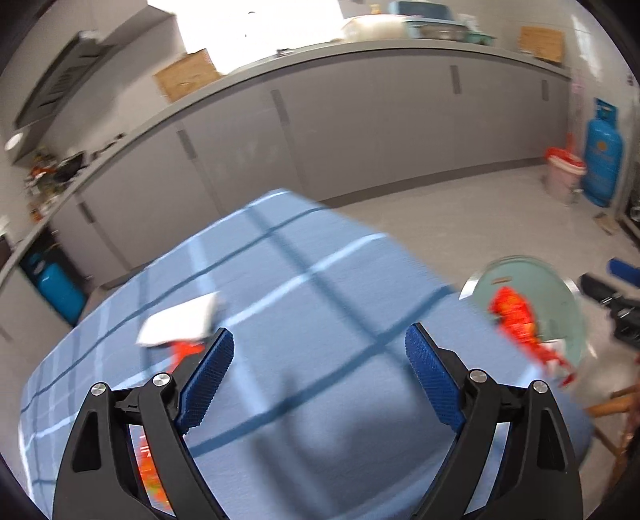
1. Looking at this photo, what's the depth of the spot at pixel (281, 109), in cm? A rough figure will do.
85cm
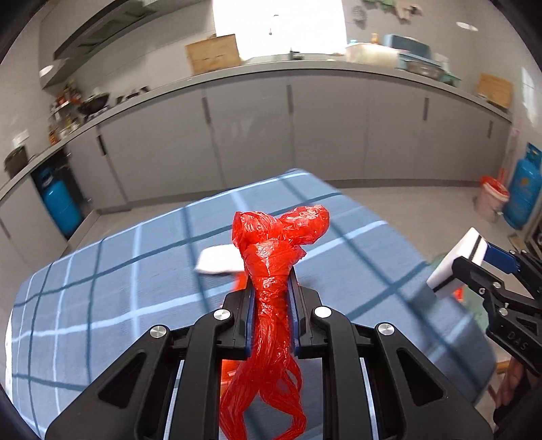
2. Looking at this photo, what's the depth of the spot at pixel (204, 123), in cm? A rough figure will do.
99cm
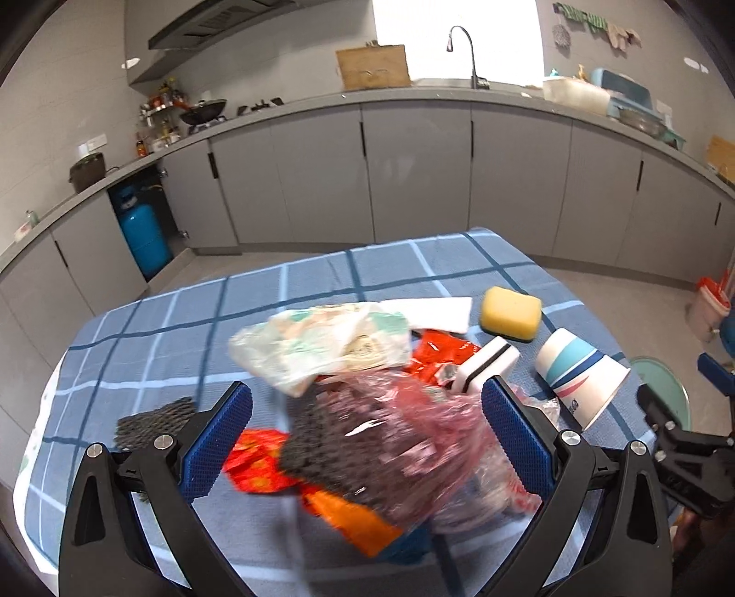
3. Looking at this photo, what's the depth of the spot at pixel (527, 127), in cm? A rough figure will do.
79cm
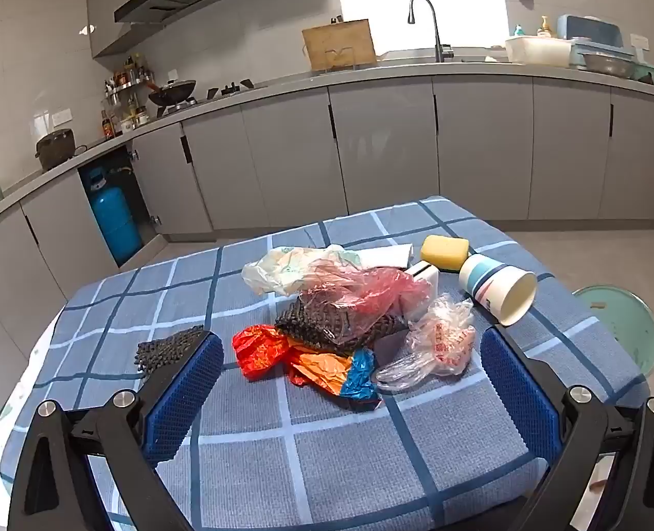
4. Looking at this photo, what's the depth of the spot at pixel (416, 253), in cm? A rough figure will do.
49cm
